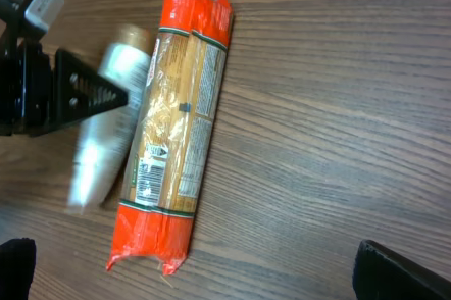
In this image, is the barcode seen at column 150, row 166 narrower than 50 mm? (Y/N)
Y

